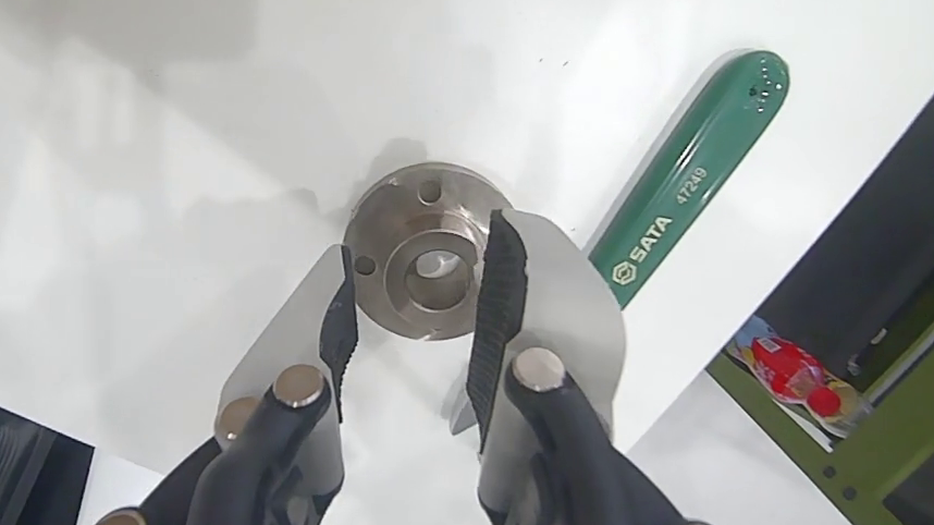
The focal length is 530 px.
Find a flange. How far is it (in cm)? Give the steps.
Position in the image: (404, 222)
Endpoints: (394, 333), (442, 162)
Span in the image = sqrt((442 - 394)^2 + (333 - 162)^2) = 178 px
Actual span ≈ 5.1 cm
Distance = focal length * actual span / span in the image = 530 * 5.1 / 178 = 15.2 cm
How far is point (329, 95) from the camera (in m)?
0.15
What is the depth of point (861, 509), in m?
0.42
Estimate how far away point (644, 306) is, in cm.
17.3
